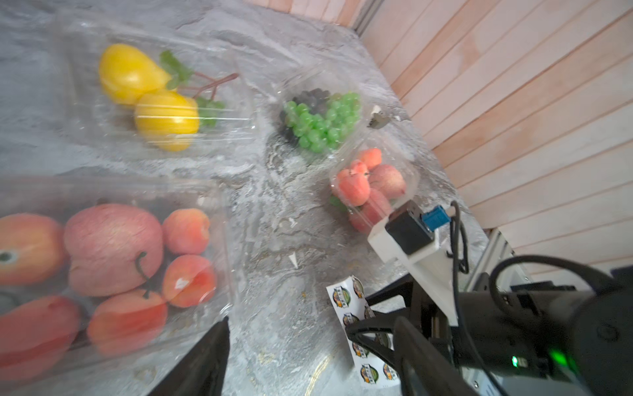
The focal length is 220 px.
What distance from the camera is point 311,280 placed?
0.936 ft

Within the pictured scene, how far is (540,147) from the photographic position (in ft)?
1.712

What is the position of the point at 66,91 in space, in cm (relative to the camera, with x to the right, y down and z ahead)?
(-26.1, -11.1, 23.6)

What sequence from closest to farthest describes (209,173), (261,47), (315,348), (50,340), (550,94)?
1. (50,340)
2. (315,348)
3. (209,173)
4. (261,47)
5. (550,94)

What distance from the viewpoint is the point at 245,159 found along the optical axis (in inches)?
12.20

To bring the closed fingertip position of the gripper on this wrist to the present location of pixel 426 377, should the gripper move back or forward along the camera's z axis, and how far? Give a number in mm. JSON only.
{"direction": "back", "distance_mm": 28}

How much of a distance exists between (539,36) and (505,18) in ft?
0.266

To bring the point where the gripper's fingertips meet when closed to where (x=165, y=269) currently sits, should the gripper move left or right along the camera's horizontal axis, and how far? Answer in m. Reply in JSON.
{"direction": "left", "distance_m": 0.121}

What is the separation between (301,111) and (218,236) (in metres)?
0.208

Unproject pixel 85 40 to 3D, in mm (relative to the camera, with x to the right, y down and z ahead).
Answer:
(-274, -185, 269)

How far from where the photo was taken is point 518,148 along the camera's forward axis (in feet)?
1.803

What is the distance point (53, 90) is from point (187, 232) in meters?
0.209

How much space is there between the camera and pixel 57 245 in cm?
15.9

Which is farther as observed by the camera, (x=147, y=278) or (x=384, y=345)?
(x=384, y=345)

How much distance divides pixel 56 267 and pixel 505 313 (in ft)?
1.112

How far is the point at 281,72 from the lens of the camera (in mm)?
429

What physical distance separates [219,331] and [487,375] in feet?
0.684

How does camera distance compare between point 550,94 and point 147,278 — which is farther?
point 550,94

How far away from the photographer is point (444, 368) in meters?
0.065

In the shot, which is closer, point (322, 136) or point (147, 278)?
point (147, 278)

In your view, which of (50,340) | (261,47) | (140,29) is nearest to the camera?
(50,340)

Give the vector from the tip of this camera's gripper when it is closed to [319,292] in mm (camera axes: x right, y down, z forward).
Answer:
(11, 58, 189)

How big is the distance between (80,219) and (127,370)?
0.384 feet

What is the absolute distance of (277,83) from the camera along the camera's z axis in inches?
16.10

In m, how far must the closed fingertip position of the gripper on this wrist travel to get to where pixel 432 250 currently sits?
0.142

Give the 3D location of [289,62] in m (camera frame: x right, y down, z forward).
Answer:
(-0.044, -0.268, 0.454)

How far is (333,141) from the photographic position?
1.103ft
